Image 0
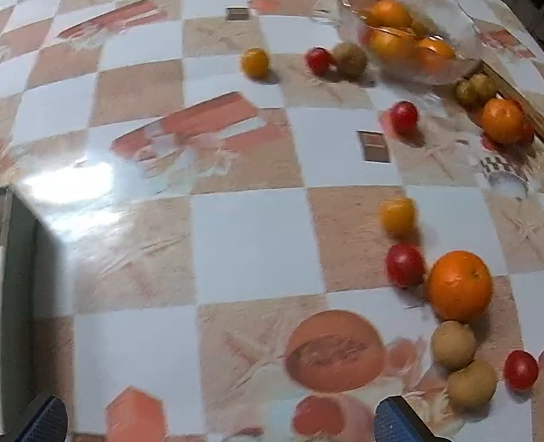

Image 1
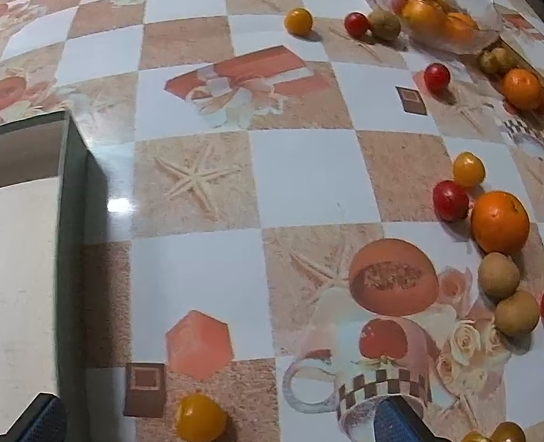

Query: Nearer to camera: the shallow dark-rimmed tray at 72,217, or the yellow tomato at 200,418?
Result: The yellow tomato.
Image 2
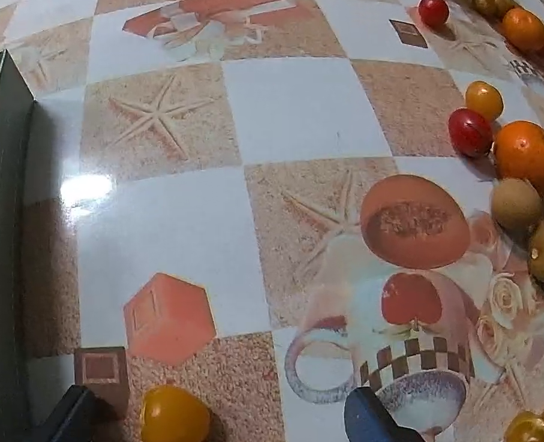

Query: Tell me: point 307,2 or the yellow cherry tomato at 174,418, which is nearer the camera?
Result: The yellow cherry tomato at 174,418.
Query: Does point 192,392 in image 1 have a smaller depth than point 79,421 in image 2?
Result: Nope.
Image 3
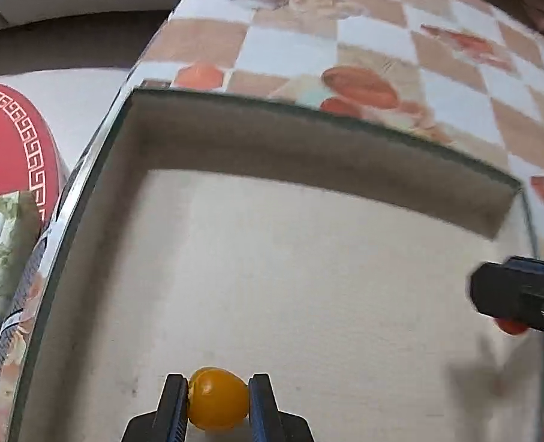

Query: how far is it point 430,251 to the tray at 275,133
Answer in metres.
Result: About 0.096 metres.
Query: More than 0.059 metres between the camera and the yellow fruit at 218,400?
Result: Yep.
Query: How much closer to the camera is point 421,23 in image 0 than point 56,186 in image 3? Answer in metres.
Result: 0.087 metres.
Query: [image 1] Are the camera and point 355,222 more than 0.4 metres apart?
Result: Nope.
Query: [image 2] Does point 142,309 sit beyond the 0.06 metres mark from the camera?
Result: Yep.
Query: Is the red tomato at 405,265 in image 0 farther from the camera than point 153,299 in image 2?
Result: Yep.
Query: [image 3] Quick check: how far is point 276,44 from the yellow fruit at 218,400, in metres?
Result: About 0.234 metres.
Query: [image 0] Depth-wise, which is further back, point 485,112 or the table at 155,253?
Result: Point 485,112.
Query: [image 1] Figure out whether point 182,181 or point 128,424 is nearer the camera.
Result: Point 128,424.
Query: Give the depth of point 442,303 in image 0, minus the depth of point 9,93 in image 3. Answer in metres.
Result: -0.296 metres.
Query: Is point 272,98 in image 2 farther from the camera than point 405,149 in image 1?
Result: Nope.
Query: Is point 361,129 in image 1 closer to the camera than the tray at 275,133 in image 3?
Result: Nope.
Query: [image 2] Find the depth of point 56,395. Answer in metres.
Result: About 0.101 metres.
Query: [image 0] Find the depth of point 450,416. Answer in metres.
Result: About 0.163 metres.
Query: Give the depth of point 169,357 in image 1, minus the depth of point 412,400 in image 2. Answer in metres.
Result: 0.039 metres.
